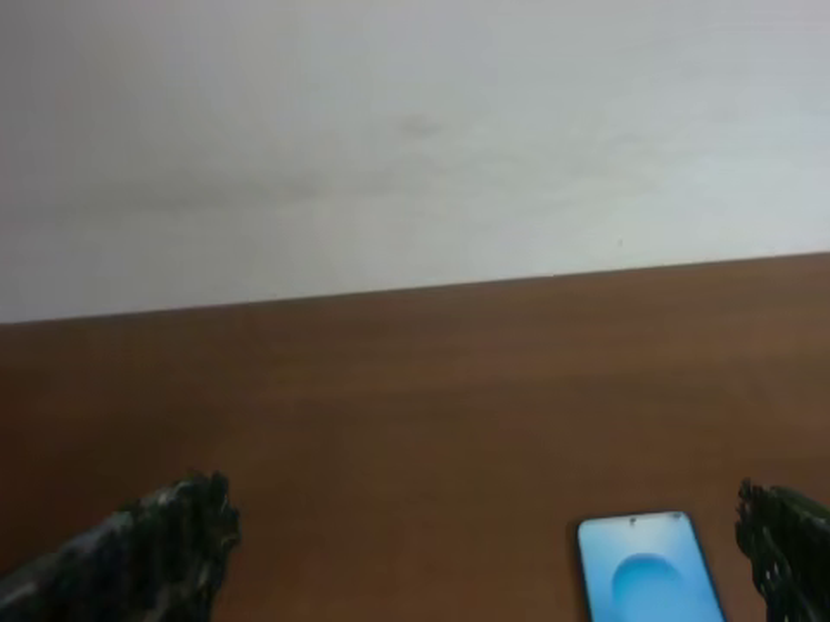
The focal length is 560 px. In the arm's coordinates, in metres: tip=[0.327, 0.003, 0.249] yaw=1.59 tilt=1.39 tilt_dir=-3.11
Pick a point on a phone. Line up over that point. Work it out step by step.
Phone: at (649, 586)
Spot straight below the gripper: below the image
Gap right in the image ≈ 0.066 m
Gap up in the image ≈ 0.116 m
Image right, in the arm's axes = (cos(yaw), sin(yaw)) = (cos(1.59), sin(1.59)) = (-0.019, 1.000)
Image up, in the arm's axes = (-sin(yaw), cos(yaw)) = (-1.000, -0.019)
Move = gap right × image right + gap up × image up = 0.066 × (-0.019, 1.000) + 0.116 × (-1.000, -0.019) = (-0.117, 0.064) m
New position = tip + move = (0.327, 0.003) + (-0.117, 0.064) = (0.210, 0.067) m
Distance to move = √((-0.117)² + 0.064²) = 0.133 m
Lined up before the move (within 0.02 m)? 0.133 ≥ 0.02, so no
